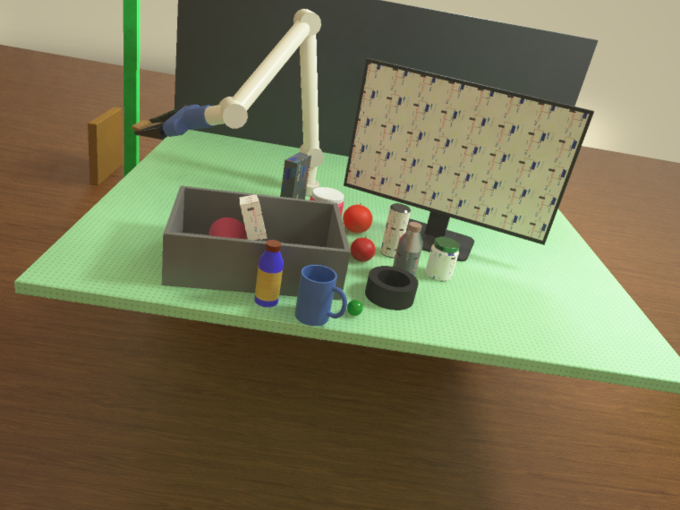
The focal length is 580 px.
- Relative to the bottle at x=269, y=275, how far back does the jar at x=442, y=259 sit?
- Approximately 0.23 metres.
- What depth would a depth sensor at the camera report for the spot at pixel x=327, y=140?
- Approximately 2.16 metres.
- nearer the camera? the monitor at x=463, y=152 or the spot at pixel x=230, y=64
- The monitor at x=463, y=152.
- does the spot at pixel x=395, y=290 sit closer to the lens than the spot at pixel x=299, y=476 does
Yes or no?
- Yes.
- Does the spot at pixel x=563, y=353 appear closer to the camera than the spot at pixel x=33, y=226 in this picture? Yes or no?
- Yes.
- How far is the spot at pixel x=287, y=244 from where the picture was taken?
- Approximately 1.19 metres.
- What is the direct line distance between the spot at pixel x=287, y=244 and the monitor at x=463, y=152?
- Approximately 0.58 metres.
